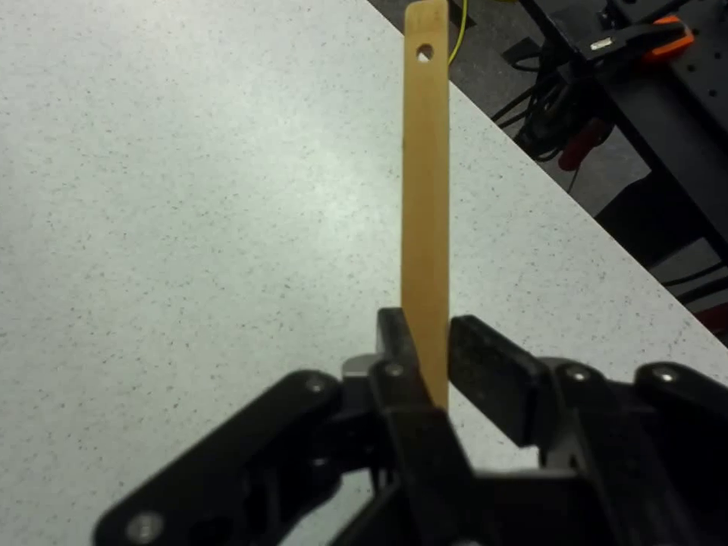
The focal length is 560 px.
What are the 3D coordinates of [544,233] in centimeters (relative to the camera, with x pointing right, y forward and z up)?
(10.2, 32.3, 2.2)

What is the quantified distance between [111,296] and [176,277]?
36mm

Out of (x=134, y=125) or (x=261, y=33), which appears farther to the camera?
(x=261, y=33)

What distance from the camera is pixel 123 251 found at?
30.7 cm

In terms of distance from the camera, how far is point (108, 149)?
1.073 ft

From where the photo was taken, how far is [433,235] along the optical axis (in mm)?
164

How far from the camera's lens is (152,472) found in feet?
0.887

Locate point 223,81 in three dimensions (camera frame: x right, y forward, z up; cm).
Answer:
(-8.9, 34.6, 12.1)

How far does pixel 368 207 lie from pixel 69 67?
8.42 inches

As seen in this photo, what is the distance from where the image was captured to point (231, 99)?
34.3 cm

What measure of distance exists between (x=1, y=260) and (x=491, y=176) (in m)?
0.286

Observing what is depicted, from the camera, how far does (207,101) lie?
341 millimetres

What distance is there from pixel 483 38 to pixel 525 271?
1.366 meters

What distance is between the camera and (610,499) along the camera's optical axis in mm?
81

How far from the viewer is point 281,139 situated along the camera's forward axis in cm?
33.5

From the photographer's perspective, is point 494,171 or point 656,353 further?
point 494,171

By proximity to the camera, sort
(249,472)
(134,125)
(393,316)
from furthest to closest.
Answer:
(134,125) → (393,316) → (249,472)
